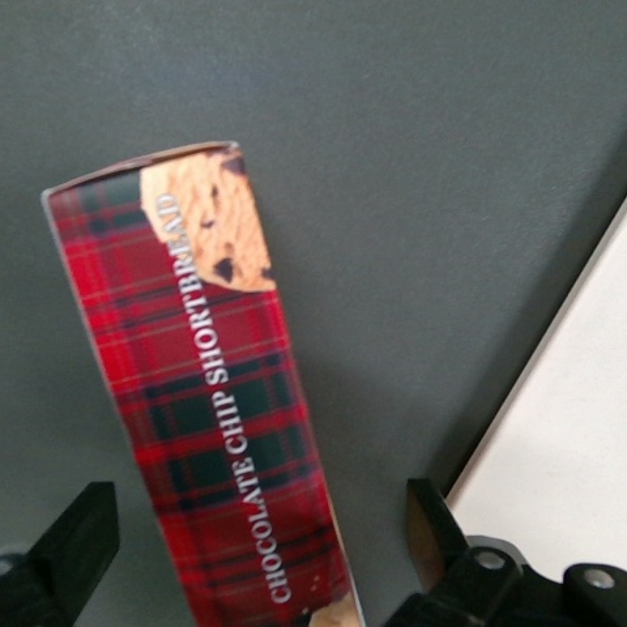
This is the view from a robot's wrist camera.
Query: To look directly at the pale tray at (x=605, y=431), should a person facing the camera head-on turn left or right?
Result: left
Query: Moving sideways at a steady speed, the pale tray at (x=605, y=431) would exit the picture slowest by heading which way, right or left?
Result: left
